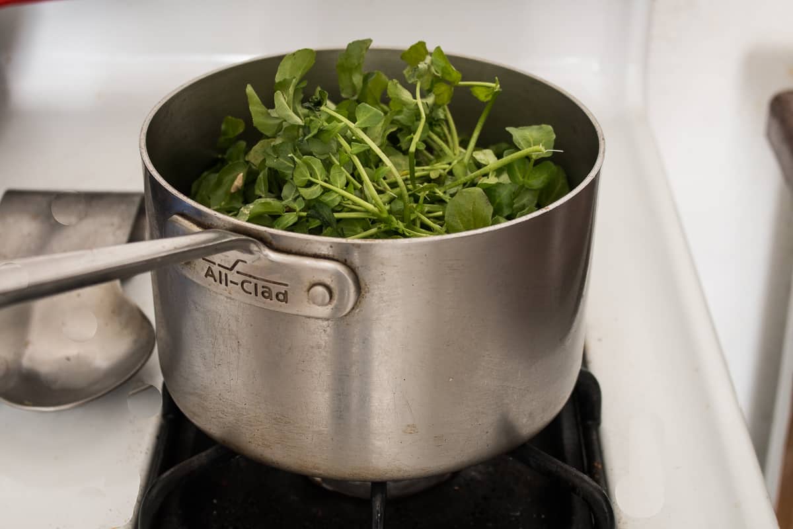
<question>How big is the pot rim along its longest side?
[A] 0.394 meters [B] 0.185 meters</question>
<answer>B</answer>
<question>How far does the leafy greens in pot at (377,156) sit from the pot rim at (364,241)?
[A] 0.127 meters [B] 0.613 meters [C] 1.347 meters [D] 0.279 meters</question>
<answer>A</answer>
